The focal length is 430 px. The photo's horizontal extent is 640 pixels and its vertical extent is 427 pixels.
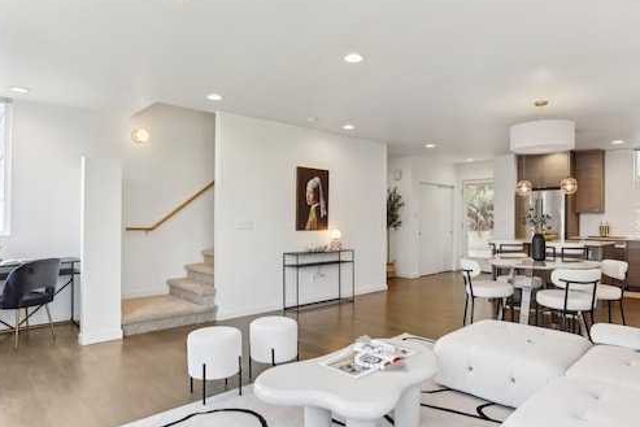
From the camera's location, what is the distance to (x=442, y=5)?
2642mm

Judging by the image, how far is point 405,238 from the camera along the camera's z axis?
916 centimetres

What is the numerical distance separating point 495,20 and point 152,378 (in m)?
3.69

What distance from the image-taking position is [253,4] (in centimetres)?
270

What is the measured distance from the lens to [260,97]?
4784mm

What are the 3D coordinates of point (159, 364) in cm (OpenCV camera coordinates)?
(-142, 134, 379)

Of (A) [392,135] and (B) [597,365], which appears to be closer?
(B) [597,365]

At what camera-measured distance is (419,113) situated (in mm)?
5416

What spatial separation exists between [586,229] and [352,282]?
5.10m

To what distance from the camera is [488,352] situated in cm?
286

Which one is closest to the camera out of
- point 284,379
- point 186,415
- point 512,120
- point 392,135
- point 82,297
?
point 284,379

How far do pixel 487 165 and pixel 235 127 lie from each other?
21.9 feet

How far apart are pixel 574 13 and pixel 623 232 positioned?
6889 mm

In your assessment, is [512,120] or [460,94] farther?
[512,120]

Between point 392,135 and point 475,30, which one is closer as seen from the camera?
point 475,30

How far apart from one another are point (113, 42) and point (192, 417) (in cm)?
276

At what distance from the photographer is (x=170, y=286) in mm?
5968

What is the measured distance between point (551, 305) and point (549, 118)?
2.63m

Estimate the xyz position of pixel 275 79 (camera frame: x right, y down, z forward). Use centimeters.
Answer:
(-42, -128, 415)

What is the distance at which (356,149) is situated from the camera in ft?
23.6

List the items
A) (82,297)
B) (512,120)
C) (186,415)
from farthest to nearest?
(512,120)
(82,297)
(186,415)

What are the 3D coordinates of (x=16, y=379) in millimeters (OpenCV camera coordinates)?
(-2417, 1329, 3463)

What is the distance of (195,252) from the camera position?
6.43m
